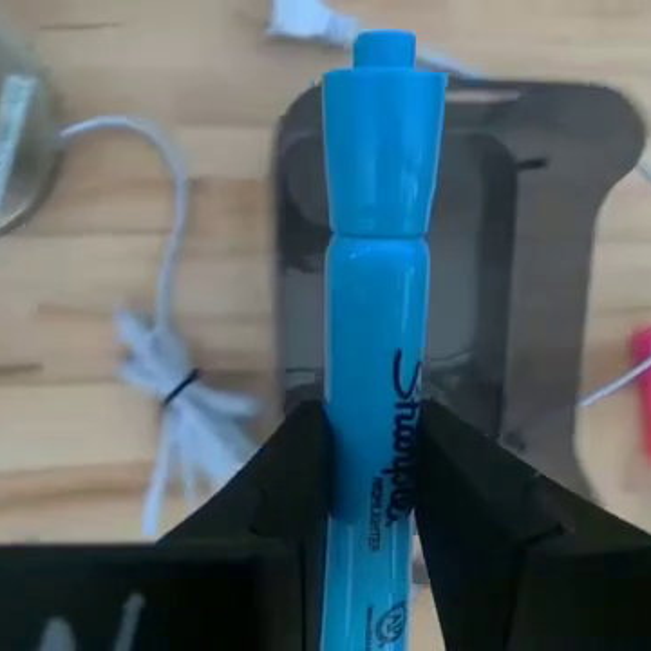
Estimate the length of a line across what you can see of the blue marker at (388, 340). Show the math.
Real size ~ 1.5 cm
Edges: (325, 340), (425, 341)
Apparent size = sqrt((425 - 325)**2 + (341 - 340)**2) = 100 px
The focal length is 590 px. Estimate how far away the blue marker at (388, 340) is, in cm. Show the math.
Depth = focal length * real size / apparent size = 590 * 1.5 / 100 = 8.8 cm
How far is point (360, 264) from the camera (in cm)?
8.6
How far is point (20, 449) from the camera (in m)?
0.283
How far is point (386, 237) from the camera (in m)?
0.086
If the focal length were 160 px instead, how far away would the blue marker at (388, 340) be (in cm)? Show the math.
Depth = focal length * real size / apparent size = 160 * 1.5 / 100 = 2.4 cm
